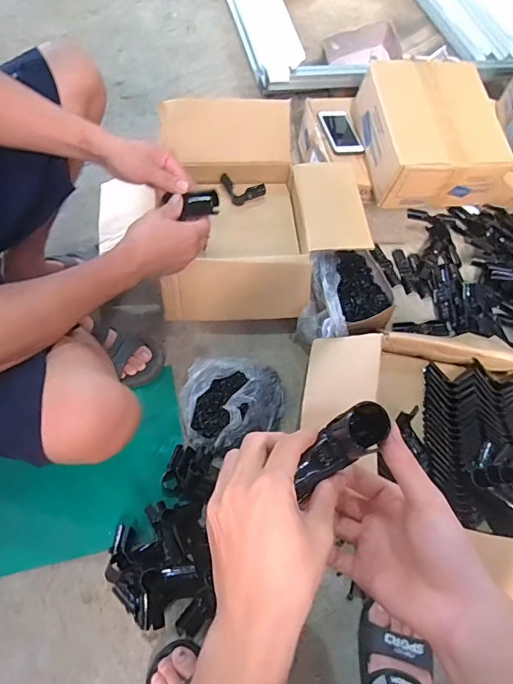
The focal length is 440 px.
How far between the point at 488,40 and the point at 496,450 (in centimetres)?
132.8

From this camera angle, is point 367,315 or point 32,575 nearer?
point 32,575

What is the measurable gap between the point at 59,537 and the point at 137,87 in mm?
1229

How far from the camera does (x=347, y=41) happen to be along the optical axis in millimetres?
1339

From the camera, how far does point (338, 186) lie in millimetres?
961

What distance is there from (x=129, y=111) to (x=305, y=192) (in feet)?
2.24

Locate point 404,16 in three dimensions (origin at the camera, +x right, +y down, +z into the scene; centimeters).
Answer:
(56.4, -124.0, 168.1)

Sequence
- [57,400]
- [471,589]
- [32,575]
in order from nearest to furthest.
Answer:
1. [471,589]
2. [57,400]
3. [32,575]

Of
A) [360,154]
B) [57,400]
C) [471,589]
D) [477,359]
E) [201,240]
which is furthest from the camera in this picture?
[360,154]

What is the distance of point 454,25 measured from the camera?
1510mm

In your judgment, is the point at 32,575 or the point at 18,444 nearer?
the point at 18,444

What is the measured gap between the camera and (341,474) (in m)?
0.36

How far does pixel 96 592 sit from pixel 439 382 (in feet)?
2.22

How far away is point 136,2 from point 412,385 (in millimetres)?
1661

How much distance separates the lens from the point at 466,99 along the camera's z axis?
3.258 ft

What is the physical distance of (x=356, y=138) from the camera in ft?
3.59

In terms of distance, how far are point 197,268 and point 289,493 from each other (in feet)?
2.06

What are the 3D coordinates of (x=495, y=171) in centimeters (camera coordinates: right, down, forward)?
(54.9, -39.2, 101.3)

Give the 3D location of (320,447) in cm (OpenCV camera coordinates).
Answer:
(5.2, 8.5, 35.6)

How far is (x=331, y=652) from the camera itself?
67.4 cm

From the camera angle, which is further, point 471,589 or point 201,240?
point 201,240

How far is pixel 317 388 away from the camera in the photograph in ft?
2.59

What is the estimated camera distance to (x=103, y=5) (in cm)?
151.4
